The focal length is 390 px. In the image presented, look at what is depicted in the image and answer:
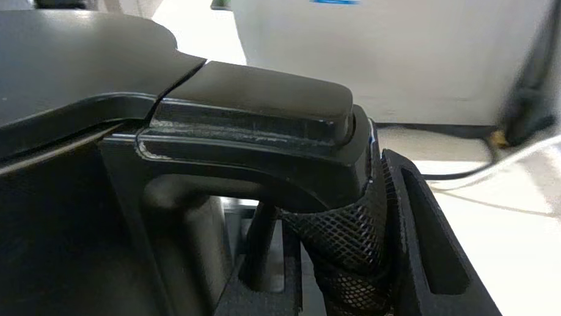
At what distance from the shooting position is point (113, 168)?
0.09 meters

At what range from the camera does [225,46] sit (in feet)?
2.45

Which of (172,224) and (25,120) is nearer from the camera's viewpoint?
(25,120)

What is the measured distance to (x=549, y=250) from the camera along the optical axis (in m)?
0.37

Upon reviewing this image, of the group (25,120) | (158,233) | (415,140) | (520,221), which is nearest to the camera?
(25,120)

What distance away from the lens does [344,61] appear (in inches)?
17.86

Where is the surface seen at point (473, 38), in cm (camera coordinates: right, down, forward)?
(21.4, -13.3, 42.9)

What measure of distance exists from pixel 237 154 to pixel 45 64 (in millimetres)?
56

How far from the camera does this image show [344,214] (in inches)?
3.27

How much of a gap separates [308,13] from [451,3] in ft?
0.49

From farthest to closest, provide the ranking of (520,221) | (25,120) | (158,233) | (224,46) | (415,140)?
(224,46)
(415,140)
(520,221)
(158,233)
(25,120)

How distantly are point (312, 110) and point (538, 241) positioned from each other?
0.41 metres

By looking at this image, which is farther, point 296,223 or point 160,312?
point 160,312

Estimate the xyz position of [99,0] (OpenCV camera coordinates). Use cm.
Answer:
(-60.3, -52.7, 140.5)

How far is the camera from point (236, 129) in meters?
0.08

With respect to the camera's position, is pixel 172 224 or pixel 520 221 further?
pixel 520 221

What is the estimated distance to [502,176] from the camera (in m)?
0.46

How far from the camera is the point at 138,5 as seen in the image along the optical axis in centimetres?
152.3

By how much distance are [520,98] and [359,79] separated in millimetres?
218

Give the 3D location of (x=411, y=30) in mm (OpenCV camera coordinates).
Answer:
(143, -139, 427)

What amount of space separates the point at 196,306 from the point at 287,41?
367mm

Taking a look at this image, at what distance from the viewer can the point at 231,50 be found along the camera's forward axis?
28.95 inches
